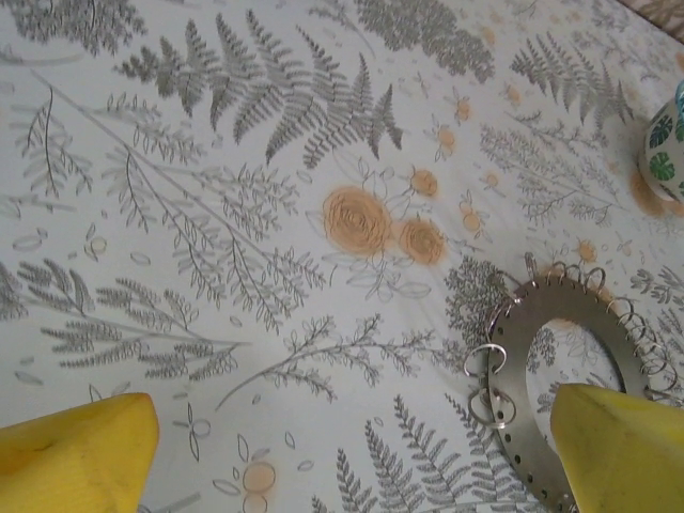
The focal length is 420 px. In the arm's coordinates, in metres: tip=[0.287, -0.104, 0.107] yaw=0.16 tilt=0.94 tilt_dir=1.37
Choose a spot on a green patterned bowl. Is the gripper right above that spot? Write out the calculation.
Green patterned bowl: pixel (661, 160)
Where the gripper would land: (255, 422)
Gap right in the image: about 0.306 m
Gap up in the image: about 0.195 m
Image right, in the arm's axes = (cos(yaw), sin(yaw)) = (cos(0.16), sin(0.16)) = (0.987, 0.159)
Image up, in the arm's axes = (-sin(yaw), cos(yaw)) = (-0.159, 0.987)
Move = gap right * image right + gap up * image up = 0.306 * (0.987, 0.159) + 0.195 * (-0.159, 0.987) = (0.271, 0.241) m
Target = tip + move = (0.287, -0.104) + (0.271, 0.241) = (0.558, 0.137) m
Distance to move = sqrt(0.271^2 + 0.241^2) = 0.363 m
Lined up (within 0.02 m)? 0.363 >= 0.02, so no
